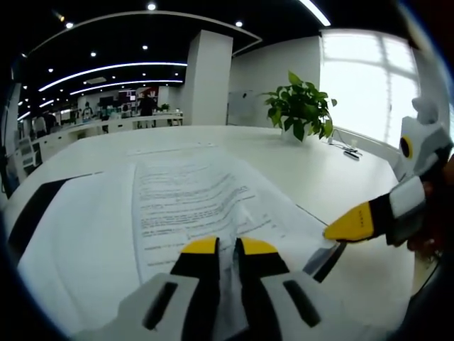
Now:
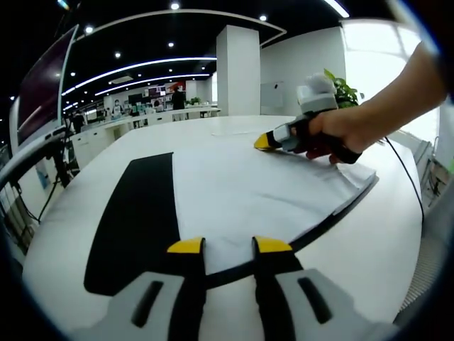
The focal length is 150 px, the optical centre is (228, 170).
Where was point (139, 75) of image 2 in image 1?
[113, 77]
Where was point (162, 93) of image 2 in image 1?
[131, 98]
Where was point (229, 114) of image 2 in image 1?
[192, 123]
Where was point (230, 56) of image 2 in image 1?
[199, 63]
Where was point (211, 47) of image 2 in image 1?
[185, 53]
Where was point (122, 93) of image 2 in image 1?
[97, 94]
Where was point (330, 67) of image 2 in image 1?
[304, 77]
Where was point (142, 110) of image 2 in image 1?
[109, 114]
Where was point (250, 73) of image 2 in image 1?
[218, 81]
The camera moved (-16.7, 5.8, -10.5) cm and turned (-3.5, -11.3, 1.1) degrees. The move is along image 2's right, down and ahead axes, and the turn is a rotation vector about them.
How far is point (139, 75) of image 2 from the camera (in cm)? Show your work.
Same point in image 1: (113, 77)
Lens distortion: too large to triangulate
Estimated depth ≈ 454.3 cm
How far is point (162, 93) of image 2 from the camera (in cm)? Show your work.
Same point in image 1: (131, 98)
Lens distortion: too large to triangulate
Estimated depth ≈ 413.8 cm
